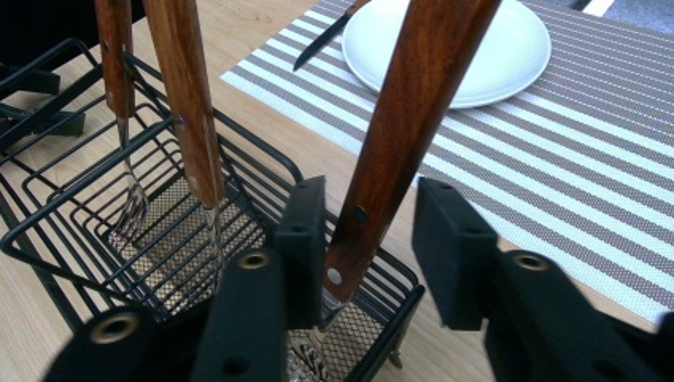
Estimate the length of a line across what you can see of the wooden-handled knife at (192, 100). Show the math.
Real span ~ 1.4 cm
Edge pixels: (170, 106), (209, 96)
Span in the image = sqrt((209 - 170)**2 + (106 - 96)**2) = 40 px
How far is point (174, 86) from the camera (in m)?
0.11
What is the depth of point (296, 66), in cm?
37.3
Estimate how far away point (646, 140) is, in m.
0.28
